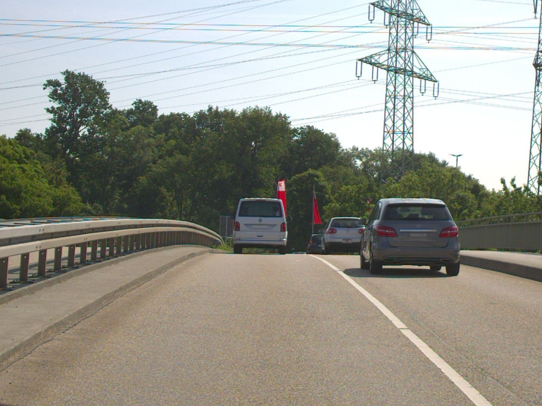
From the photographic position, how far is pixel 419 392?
982 centimetres

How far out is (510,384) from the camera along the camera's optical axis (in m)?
10.2

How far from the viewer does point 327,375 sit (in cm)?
1055

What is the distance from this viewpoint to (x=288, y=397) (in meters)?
9.24

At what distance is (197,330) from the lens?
13692mm

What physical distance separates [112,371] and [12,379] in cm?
88

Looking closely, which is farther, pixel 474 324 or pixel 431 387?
pixel 474 324

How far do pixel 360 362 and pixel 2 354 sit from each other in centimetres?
301

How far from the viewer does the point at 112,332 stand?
13263 millimetres

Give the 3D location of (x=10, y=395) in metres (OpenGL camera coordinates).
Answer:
(-1.74, -1.28, -9.00)

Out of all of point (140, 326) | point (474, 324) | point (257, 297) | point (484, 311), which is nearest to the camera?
point (140, 326)

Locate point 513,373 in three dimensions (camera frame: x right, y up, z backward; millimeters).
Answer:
(1980, -1379, -10895)

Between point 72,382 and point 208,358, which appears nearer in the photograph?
point 72,382

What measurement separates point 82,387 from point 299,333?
4340mm

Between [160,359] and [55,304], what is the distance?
371 centimetres

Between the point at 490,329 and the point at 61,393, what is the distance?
258 inches

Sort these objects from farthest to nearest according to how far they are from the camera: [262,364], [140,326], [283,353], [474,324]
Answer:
[474,324]
[140,326]
[283,353]
[262,364]

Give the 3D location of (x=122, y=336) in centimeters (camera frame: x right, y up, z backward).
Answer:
(-143, -127, -1289)

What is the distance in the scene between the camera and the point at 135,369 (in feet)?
34.6

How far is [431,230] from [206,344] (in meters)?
13.4

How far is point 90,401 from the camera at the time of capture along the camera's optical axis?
8.83 m

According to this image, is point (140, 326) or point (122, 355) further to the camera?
point (140, 326)

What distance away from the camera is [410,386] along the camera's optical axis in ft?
33.0
